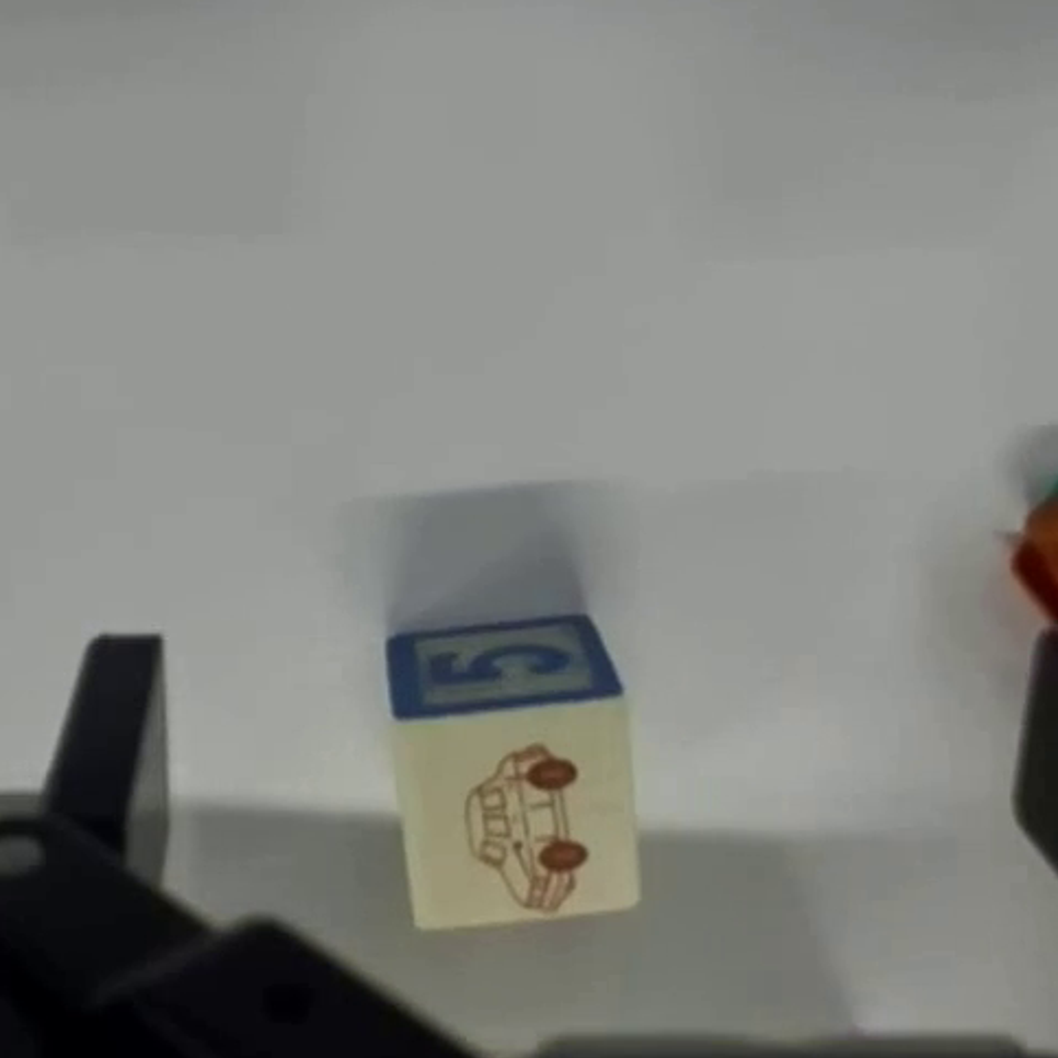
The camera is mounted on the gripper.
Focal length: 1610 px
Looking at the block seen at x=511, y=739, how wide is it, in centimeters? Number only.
2.9

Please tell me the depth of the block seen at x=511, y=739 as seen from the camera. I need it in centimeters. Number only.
20.3

